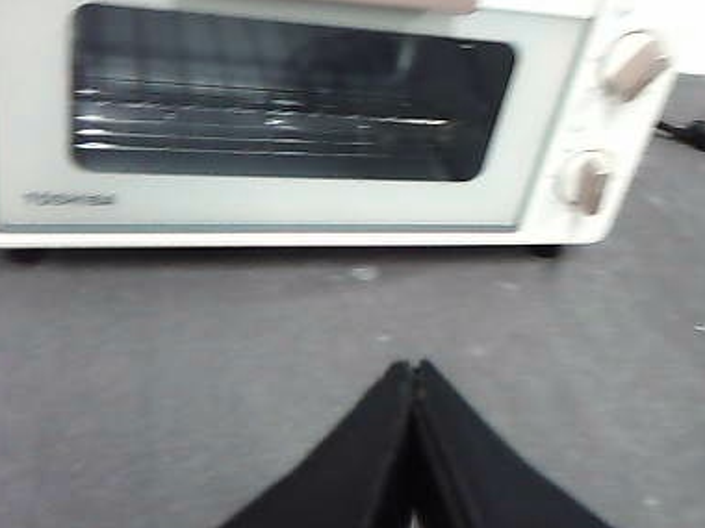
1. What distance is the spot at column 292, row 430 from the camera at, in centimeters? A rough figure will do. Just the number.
41
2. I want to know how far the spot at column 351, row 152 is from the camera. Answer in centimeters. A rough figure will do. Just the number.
46
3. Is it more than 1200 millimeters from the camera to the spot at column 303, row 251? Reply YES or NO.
NO.
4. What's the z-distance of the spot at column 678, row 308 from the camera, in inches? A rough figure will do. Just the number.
21
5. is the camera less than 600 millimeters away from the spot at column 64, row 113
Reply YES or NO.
YES.
